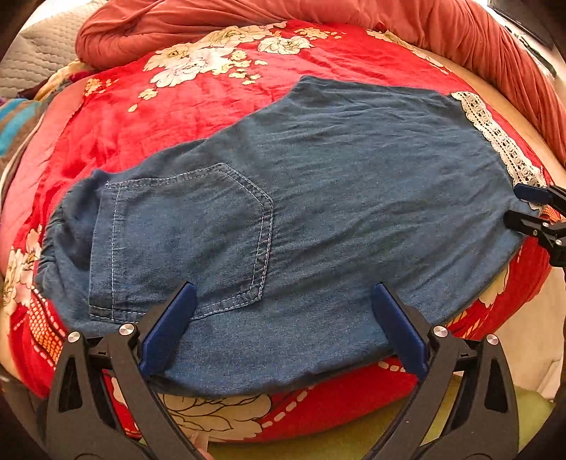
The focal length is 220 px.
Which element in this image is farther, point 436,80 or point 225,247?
point 436,80

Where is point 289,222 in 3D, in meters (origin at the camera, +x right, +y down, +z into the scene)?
(0.004, -0.002, 0.121)

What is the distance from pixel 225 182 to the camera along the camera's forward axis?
135mm

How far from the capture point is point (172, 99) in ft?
0.732

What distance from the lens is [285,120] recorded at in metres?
0.158

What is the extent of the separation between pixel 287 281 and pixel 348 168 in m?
0.086

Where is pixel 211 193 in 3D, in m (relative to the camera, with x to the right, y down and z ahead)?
(-0.045, -0.021, 0.132)

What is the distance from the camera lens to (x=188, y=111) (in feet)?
0.662

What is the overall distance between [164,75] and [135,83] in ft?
0.268

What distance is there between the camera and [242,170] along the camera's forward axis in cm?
13.7

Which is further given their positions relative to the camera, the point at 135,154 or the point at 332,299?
the point at 135,154

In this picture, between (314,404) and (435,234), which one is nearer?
(314,404)

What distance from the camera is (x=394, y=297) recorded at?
0.088 metres

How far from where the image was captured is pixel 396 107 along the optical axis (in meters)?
0.181

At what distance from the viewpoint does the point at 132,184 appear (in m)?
0.127

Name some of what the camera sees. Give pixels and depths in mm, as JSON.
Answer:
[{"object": "blue denim pants", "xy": [318, 197], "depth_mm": 129}, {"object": "stitched back pocket", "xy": [180, 241], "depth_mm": 116}]

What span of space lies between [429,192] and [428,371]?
0.123m

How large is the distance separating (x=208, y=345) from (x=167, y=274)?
4.2 cm
